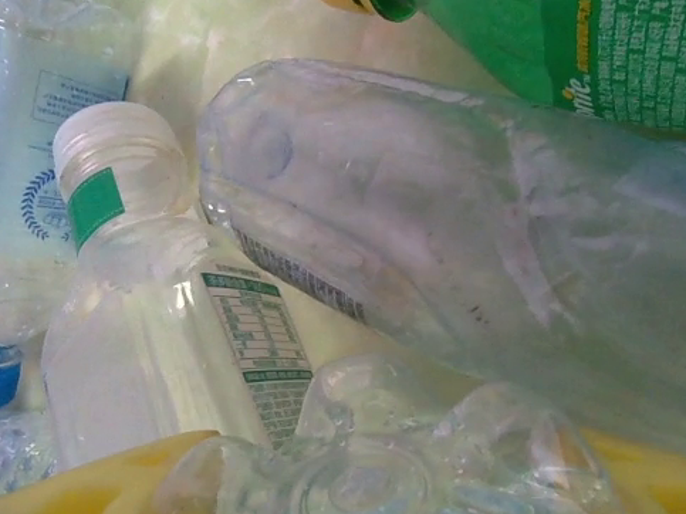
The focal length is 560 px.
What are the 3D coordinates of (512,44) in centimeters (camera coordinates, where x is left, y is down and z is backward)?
(-3.1, -3.9, -9.8)

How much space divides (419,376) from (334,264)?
49 mm

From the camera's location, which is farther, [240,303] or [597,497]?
[240,303]

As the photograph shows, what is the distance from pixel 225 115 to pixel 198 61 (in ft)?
0.293

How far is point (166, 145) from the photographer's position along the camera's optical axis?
7.31 inches

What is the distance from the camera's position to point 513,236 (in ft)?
0.289

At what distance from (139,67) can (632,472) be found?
0.219m

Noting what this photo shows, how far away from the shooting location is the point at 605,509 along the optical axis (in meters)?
0.068

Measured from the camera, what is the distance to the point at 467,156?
0.094 metres

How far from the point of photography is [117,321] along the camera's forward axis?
138mm

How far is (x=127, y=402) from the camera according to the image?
13.0 cm

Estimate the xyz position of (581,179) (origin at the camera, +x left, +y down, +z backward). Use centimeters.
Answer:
(-3.8, -1.2, -8.6)

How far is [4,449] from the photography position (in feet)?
0.645

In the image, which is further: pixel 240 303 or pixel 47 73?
pixel 47 73

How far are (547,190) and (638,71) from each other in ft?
0.076

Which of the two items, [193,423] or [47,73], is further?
[47,73]

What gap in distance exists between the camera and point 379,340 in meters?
0.158
